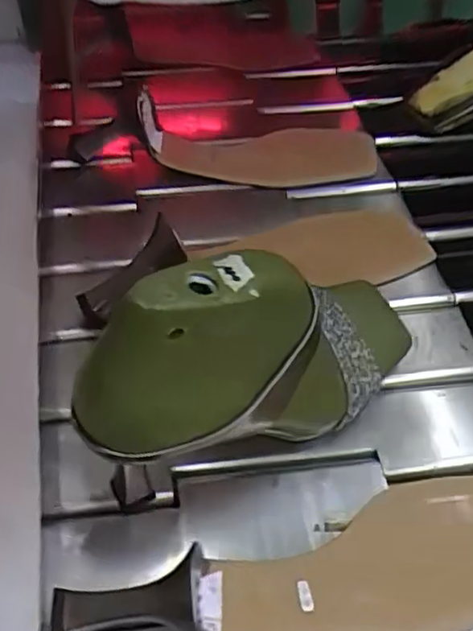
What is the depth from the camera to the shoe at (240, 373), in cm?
34.8
